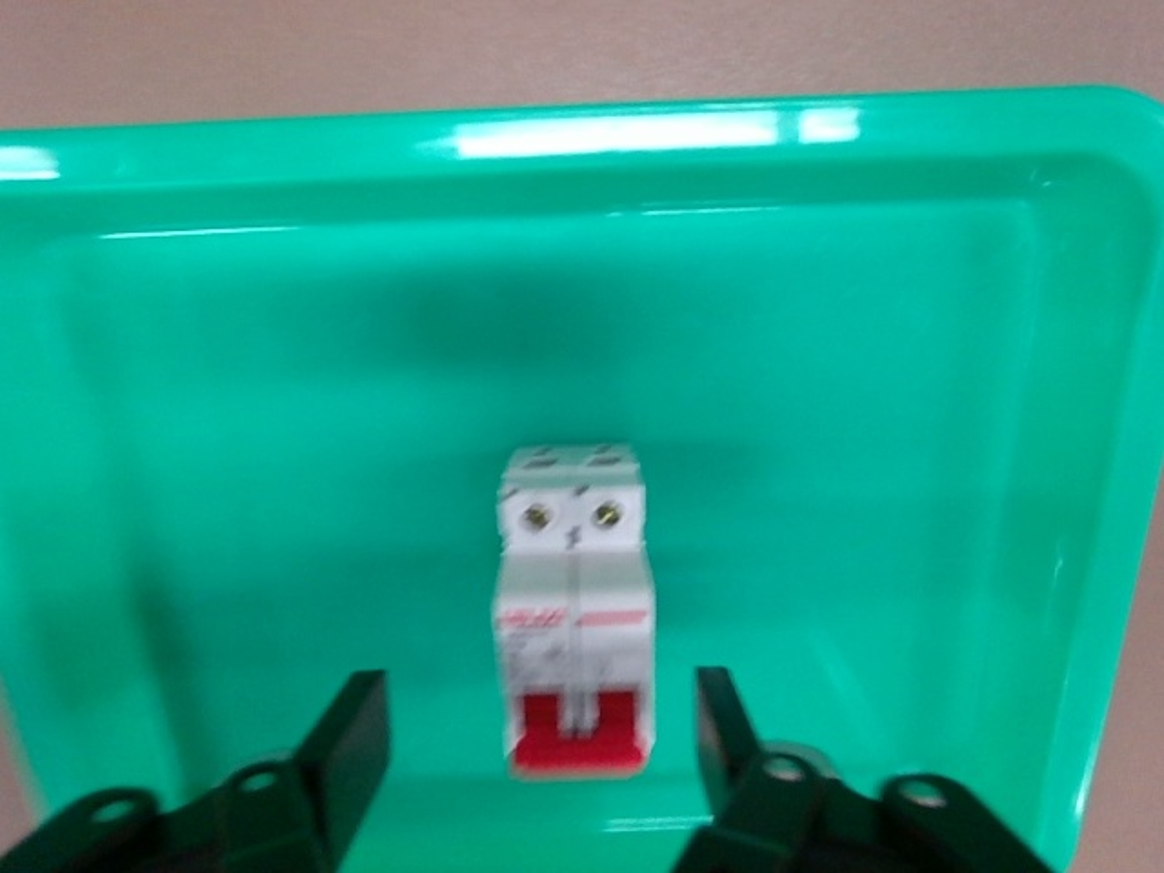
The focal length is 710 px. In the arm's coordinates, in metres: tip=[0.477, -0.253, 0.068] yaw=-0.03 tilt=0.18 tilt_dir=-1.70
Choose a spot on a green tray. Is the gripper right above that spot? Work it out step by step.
Green tray: pixel (582, 130)
Where the gripper would land: (540, 693)
Error right in the image: about 0.011 m
Error up in the image: about 0.125 m
Image right, in the arm's axes = (cos(yaw), sin(yaw)) = (cos(-0.03), sin(-0.03)) = (1.000, -0.030)
Image up, in the arm's axes = (-sin(yaw), cos(yaw)) = (0.030, 1.000)
Move = error right * image right + error up * image up = 0.011 * (1.000, -0.030) + 0.125 * (0.030, 1.000) = (0.015, 0.125) m
Goal = tip + move = (0.477, -0.253) + (0.015, 0.125) = (0.492, -0.128) m
Length of the move = sqrt(0.015^2 + 0.125^2) = 0.126 m
Lined up (within 0.02 m)? 0.126 >= 0.02, so no
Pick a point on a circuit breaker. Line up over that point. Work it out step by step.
Circuit breaker: pixel (577, 612)
Where the gripper would land: (540, 693)
Error right in the image: about 0.008 m
Error up in the image: about 0.020 m
Image right, in the arm's axes = (cos(yaw), sin(yaw)) = (cos(-0.03), sin(-0.03)) = (1.000, -0.030)
Image up, in the arm's axes = (-sin(yaw), cos(yaw)) = (0.030, 1.000)
Move = error right * image right + error up * image up = 0.008 * (1.000, -0.030) + 0.020 * (0.030, 1.000) = (0.009, 0.020) m
Goal = tip + move = (0.477, -0.253) + (0.009, 0.020) = (0.486, -0.233) m
Length of the move = sqrt(0.009^2 + 0.020^2) = 0.022 m
Lined up already (within 0.02 m)? 0.022 >= 0.02, so no
